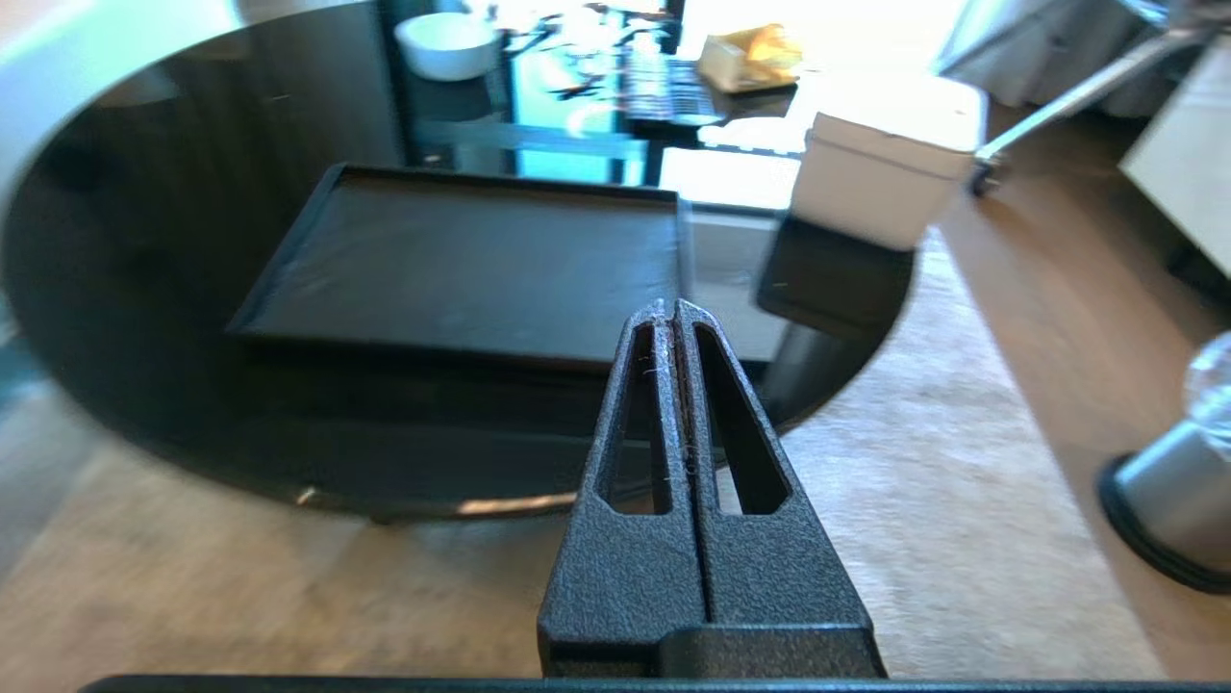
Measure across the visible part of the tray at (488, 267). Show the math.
Physical span ~ 35.7 cm
Edge pixels: (278, 249), (687, 284)
Span in pixels = sqrt((687 - 278)**2 + (284 - 249)**2) = 410 px
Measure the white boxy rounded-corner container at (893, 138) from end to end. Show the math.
Physical span ~ 16.3 cm
Edge pixels: (869, 241), (909, 76)
Span in pixels = sqrt((909 - 869)**2 + (241 - 76)**2) = 170 px
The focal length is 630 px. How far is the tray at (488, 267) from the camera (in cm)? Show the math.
Distance = focal length * physical span / span in pixels = 630 * 35.7 / 410 = 54.9 cm
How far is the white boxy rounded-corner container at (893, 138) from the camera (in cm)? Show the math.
Distance = focal length * physical span / span in pixels = 630 * 16.3 / 170 = 60.4 cm
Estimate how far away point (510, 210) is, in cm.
60.7
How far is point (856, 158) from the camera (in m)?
0.58
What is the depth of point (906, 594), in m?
0.86
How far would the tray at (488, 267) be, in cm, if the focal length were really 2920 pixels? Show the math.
Distance = focal length * physical span / span in pixels = 2920 * 35.7 / 410 = 254.3 cm
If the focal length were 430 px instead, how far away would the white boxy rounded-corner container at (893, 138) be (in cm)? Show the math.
Distance = focal length * physical span / span in pixels = 430 * 16.3 / 170 = 41.2 cm
